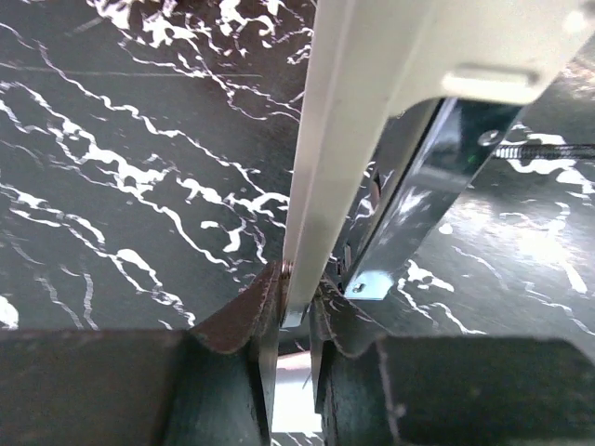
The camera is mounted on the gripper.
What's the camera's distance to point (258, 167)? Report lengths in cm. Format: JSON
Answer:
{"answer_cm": 23.6}
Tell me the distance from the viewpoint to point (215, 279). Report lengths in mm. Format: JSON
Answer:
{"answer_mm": 245}
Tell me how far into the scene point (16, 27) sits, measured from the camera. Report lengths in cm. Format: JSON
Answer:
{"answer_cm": 27.4}
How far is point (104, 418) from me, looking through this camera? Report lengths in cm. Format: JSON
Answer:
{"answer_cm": 2.9}
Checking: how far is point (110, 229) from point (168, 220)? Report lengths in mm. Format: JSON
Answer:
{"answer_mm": 48}
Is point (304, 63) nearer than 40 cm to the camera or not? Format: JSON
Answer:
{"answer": true}
